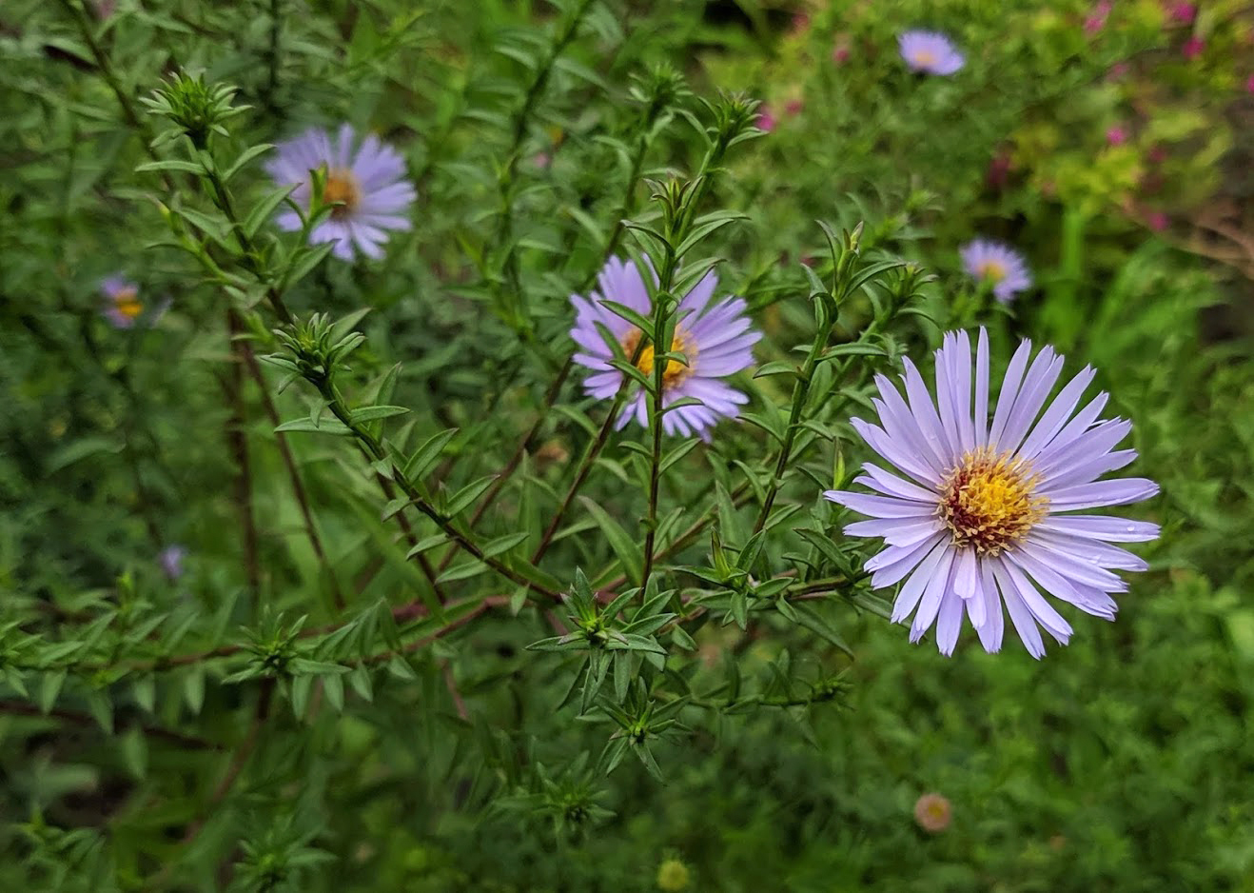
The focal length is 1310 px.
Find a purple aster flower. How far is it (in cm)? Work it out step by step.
Pixel: (997, 499)
Endpoints: (937, 351), (1063, 643)
Size in the image = √((1063 − 937)² + (643 − 351)²) = 318 px
Real size ≈ 3.7 cm
Depth = focal length × real size / size in the image = 1310 × 3.7 / 318 = 15.2 cm
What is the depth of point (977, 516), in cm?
15.5
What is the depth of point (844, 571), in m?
0.142
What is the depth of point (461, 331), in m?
0.226
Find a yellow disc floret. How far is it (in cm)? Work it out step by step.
Pixel: (989, 501)
Endpoints: (949, 526), (1035, 475)
Size in the image = √((1035 − 949)² + (526 − 475)²) = 100 px
Real size ≈ 1.2 cm
Depth = focal length × real size / size in the image = 1310 × 1.2 / 100 = 15.7 cm
